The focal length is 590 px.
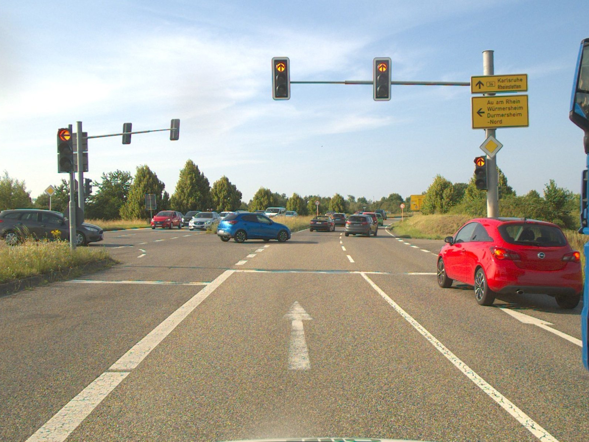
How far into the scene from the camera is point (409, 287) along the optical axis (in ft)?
42.2

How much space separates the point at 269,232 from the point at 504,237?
21.1m

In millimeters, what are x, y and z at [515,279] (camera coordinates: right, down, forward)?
(3640, 914, 9743)

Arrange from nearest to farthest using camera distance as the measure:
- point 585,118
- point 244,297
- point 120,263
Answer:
point 585,118
point 244,297
point 120,263

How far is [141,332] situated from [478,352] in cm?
414

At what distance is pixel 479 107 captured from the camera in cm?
2115

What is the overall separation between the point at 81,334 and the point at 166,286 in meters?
5.04

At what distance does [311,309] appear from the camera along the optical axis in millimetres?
9683

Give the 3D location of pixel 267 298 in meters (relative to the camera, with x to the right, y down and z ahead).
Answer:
(-0.48, 1.34, 10.76)

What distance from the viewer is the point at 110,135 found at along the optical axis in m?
41.5

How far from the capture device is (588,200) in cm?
515

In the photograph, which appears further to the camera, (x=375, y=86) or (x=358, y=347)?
(x=375, y=86)

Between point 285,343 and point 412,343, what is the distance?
1.53 meters

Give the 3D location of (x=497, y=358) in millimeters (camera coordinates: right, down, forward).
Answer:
(2175, 1405, 6356)

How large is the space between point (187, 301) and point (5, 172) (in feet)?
254

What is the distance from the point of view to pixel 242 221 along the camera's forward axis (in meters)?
29.9

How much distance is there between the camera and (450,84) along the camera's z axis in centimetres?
2143

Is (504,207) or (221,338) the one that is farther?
(504,207)

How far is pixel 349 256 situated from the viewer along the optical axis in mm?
21300

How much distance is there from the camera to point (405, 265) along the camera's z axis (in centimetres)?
1817

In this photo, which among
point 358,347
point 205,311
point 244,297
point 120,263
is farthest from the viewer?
point 120,263

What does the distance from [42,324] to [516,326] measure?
258 inches

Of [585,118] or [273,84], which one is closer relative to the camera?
[585,118]
